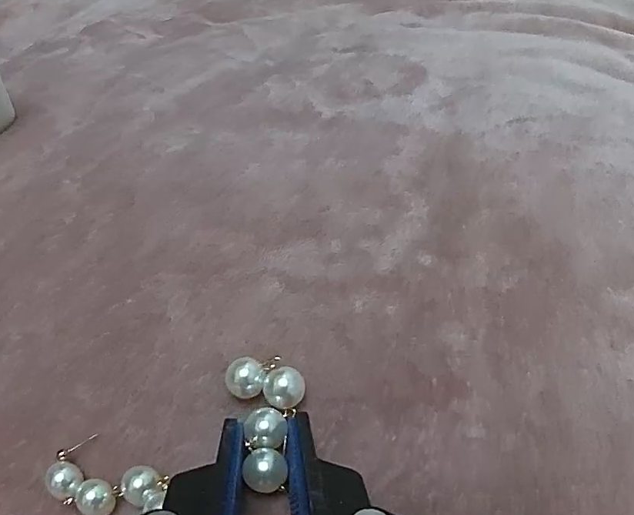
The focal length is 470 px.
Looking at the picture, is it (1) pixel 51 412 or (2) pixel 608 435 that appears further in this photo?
(1) pixel 51 412

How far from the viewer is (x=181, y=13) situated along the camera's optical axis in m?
0.351

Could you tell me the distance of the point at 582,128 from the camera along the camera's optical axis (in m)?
0.192

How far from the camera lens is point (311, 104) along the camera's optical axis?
222 millimetres

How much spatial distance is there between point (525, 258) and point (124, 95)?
0.766ft

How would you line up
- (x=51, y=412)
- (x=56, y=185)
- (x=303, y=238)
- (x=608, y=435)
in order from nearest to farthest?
(x=608, y=435)
(x=51, y=412)
(x=303, y=238)
(x=56, y=185)

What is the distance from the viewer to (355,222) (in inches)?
6.55

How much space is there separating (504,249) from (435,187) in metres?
0.038

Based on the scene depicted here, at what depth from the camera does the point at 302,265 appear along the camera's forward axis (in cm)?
15.5

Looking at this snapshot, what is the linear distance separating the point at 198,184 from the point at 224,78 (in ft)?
0.317

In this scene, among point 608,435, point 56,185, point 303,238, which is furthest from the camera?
point 56,185

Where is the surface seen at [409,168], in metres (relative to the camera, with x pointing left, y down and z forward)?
(-0.037, -0.035, 0.183)

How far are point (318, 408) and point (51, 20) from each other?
1.672ft

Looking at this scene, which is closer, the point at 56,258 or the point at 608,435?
the point at 608,435

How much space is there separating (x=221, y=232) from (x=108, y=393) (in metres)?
0.069

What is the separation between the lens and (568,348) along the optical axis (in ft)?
0.404

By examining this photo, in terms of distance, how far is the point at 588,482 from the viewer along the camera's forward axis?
3.77 inches

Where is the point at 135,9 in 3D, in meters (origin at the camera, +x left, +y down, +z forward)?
(0.155, -0.230, 0.364)

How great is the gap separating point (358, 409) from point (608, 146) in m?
0.165

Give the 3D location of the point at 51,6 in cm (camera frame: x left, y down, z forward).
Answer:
(29.5, -30.5, 43.2)

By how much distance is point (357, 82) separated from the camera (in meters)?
0.234

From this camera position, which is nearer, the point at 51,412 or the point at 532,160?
the point at 51,412

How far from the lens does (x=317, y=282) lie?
0.151 meters
